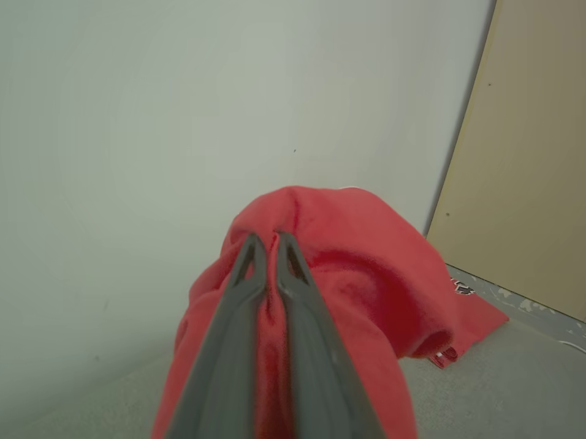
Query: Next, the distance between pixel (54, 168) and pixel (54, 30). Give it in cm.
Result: 15.3cm
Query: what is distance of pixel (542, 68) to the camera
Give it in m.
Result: 0.863m
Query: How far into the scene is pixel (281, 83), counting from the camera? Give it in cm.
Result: 56.1cm
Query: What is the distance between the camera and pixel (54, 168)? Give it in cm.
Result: 33.0cm
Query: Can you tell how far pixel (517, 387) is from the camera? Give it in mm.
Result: 405mm
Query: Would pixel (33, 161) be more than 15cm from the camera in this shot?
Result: yes
